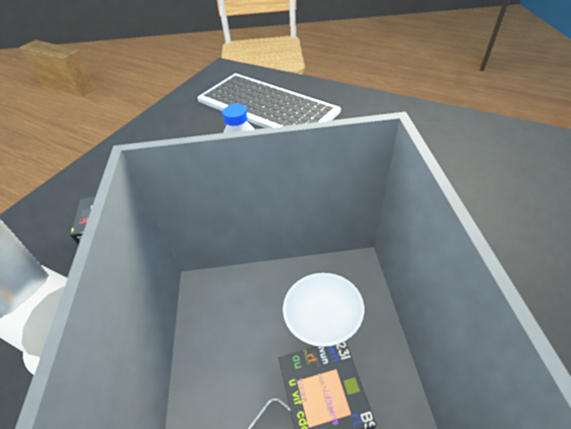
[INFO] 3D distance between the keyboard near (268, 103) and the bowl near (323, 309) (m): 0.512
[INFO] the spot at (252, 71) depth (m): 0.922
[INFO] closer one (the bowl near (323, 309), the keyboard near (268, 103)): bowl
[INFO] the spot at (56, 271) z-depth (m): 0.535
